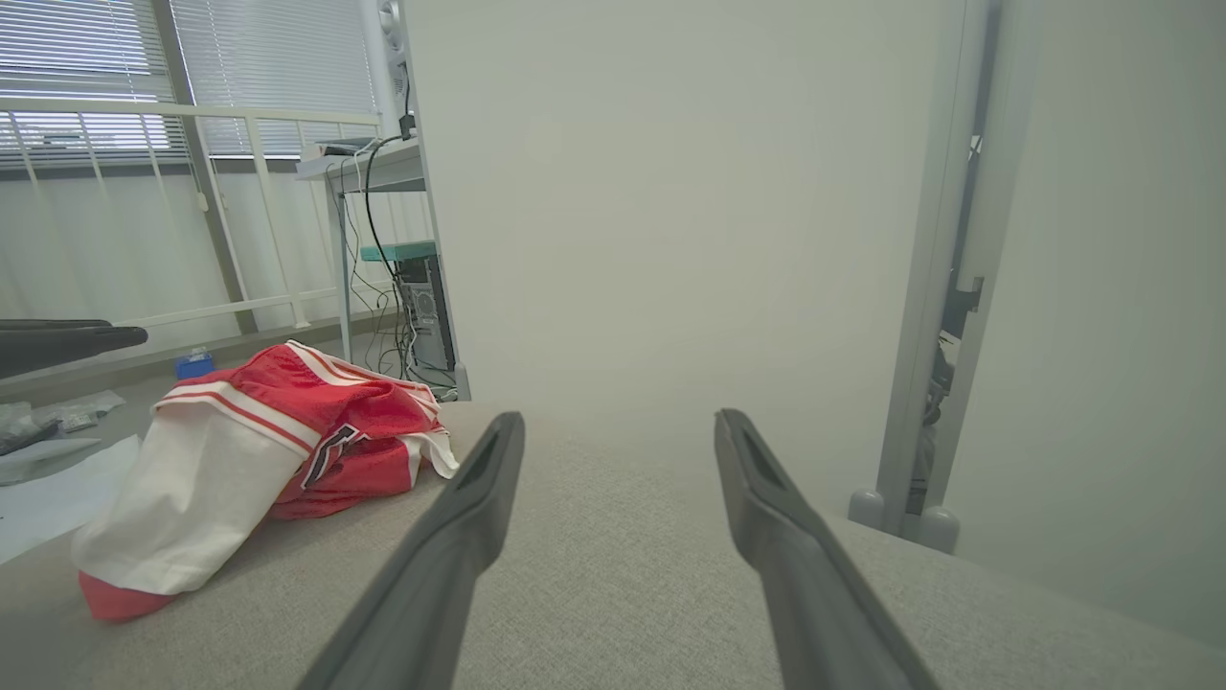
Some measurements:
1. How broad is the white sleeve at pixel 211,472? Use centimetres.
Approx. 7.4 cm.
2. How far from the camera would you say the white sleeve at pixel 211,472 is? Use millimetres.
Approx. 278 mm.
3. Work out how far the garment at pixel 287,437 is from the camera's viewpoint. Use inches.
Approx. 11.7 in.
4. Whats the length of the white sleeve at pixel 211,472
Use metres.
Approx. 0.108 m.
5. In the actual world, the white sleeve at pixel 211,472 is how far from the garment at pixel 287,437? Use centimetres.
Approx. 4.5 cm.
